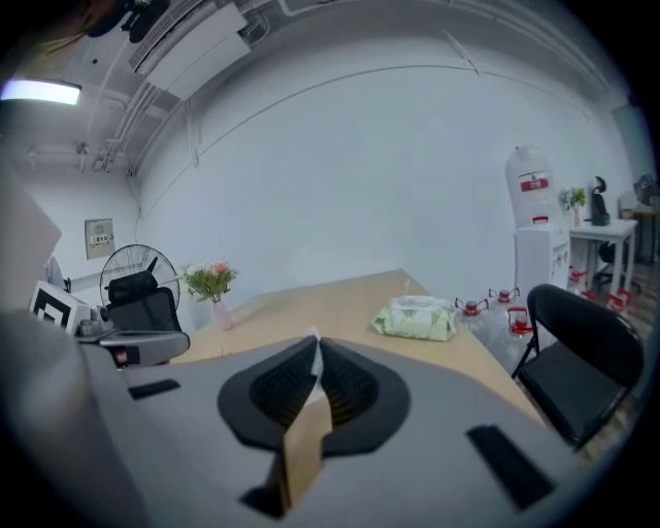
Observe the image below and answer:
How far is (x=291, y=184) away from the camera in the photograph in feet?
3.063

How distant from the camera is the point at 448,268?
795 millimetres

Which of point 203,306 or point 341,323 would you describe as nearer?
point 341,323

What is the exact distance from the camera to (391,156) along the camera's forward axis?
0.768 metres

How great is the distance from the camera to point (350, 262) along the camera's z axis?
0.931 m

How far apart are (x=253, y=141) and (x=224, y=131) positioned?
41.9cm

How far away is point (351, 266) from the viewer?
933mm

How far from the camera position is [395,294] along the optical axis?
21.66 inches

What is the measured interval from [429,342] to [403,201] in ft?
2.558

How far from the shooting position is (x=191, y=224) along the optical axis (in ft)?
3.986

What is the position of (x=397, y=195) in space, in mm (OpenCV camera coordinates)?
(421, -391, 803)

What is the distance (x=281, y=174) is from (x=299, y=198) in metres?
0.223

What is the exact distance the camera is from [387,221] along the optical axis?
0.843 meters

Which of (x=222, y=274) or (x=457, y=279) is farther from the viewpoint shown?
(x=457, y=279)

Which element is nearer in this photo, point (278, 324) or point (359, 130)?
point (278, 324)

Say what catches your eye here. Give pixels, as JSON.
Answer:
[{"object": "wet wipe", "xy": [316, 356]}]

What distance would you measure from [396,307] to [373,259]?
1.941 ft

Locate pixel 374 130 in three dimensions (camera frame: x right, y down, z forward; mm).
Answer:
(310, -813, 756)
